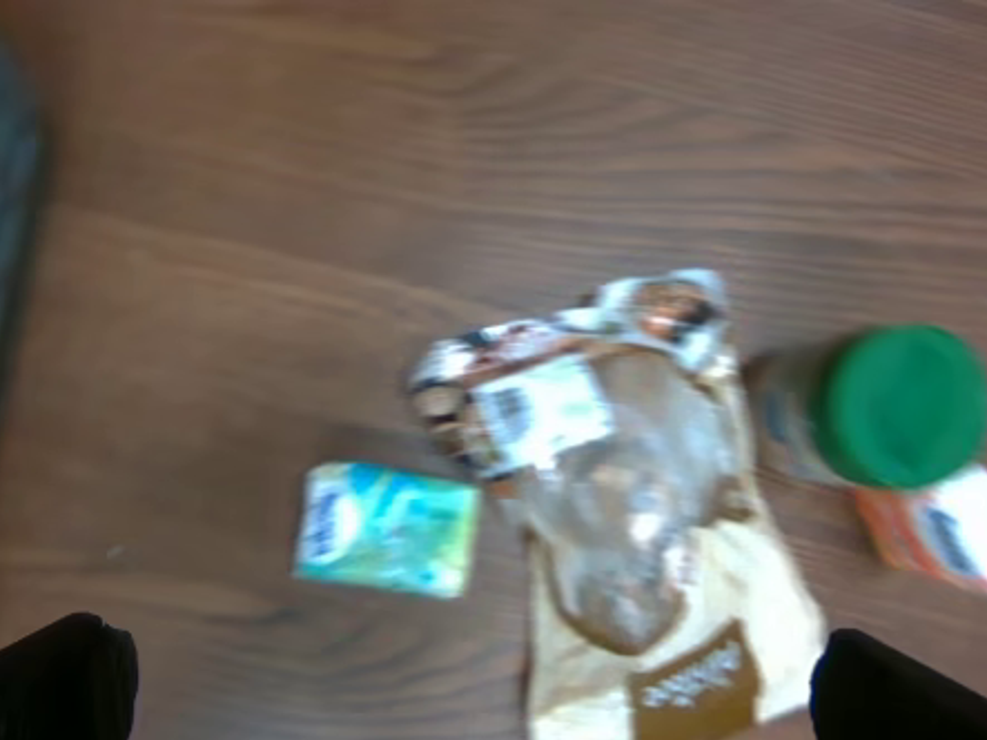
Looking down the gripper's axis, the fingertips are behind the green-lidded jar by 18.0 centimetres.
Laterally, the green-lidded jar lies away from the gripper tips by 15.8 centimetres to the right.
